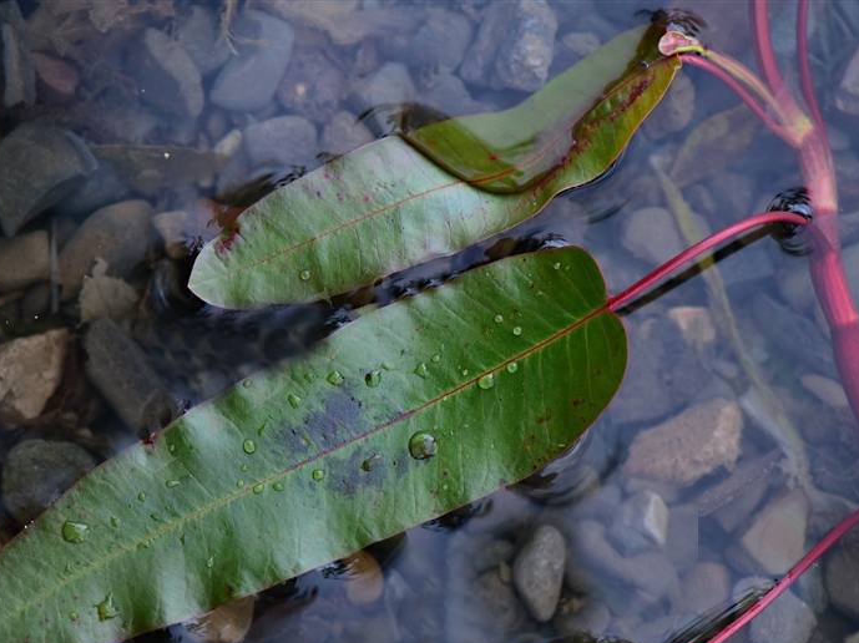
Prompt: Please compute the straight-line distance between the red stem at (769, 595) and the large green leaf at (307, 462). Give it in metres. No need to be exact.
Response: 0.07

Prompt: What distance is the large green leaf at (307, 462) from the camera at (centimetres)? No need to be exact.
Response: 19

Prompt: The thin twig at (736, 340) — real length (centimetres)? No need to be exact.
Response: 6

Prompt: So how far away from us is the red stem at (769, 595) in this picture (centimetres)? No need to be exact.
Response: 21

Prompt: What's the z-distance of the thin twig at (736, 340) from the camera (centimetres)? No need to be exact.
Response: 23

